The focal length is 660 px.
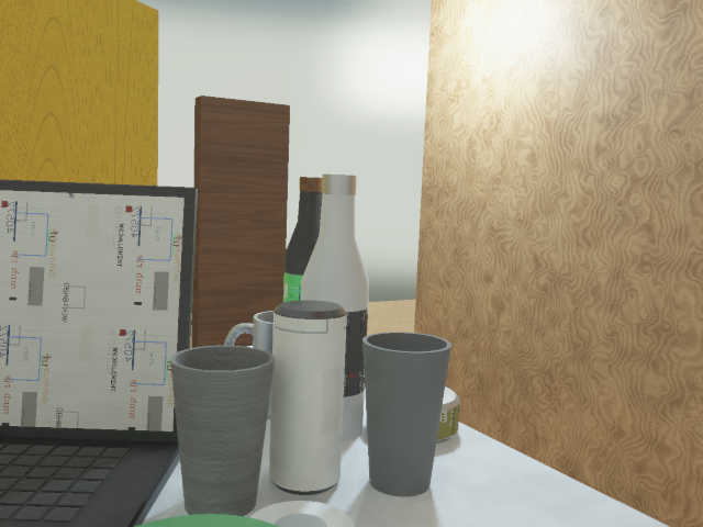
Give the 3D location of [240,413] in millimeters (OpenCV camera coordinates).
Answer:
(-71, 95, 417)

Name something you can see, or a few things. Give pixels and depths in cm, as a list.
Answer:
- can [307,395]: 45.7 cm
- cup [403,408]: 46.0 cm

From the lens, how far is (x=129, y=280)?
20.86 inches

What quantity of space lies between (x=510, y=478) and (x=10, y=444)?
39.0 centimetres

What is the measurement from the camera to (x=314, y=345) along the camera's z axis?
1.489 ft

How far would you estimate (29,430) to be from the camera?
524 mm

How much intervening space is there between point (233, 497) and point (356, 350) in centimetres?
18.0

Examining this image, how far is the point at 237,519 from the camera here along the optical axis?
13.29 inches

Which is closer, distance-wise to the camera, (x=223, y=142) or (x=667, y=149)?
(x=667, y=149)

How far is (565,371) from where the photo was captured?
0.791 metres

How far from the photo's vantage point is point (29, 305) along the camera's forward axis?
1.730ft

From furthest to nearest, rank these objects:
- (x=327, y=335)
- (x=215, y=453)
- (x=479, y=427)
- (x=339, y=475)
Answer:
(x=479, y=427)
(x=339, y=475)
(x=327, y=335)
(x=215, y=453)

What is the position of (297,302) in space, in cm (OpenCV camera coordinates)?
(-4.0, 2.9, 48.7)

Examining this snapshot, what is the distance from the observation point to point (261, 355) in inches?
18.16

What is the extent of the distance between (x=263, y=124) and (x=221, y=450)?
6.997 feet

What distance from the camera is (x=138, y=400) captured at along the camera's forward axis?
1.726 ft

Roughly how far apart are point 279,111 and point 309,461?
213.9 centimetres
